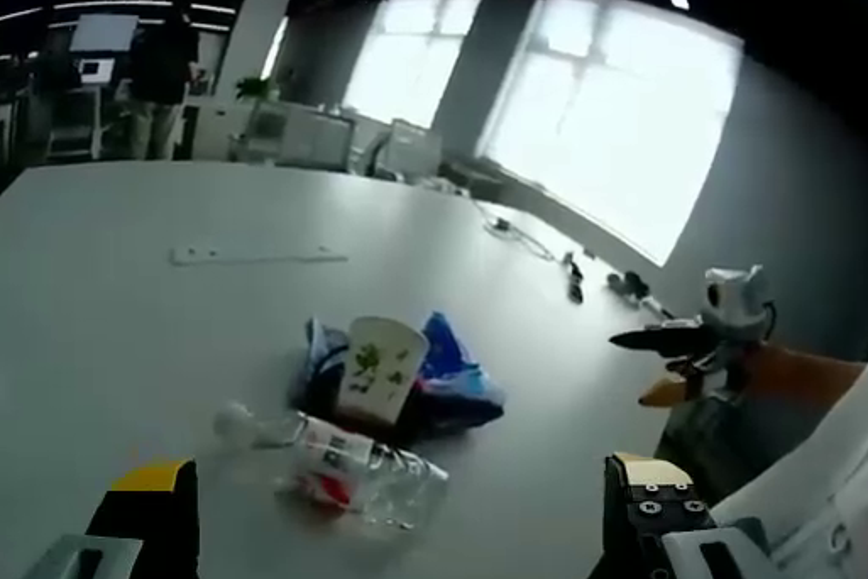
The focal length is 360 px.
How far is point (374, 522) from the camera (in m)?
0.245
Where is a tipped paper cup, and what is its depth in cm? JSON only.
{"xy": [378, 374], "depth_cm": 28.9}
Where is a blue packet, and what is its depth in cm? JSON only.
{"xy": [457, 378], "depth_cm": 34.0}
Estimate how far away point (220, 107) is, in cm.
235.4
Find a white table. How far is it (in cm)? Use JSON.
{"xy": [85, 285], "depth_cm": 32.6}
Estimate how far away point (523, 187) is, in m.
2.431
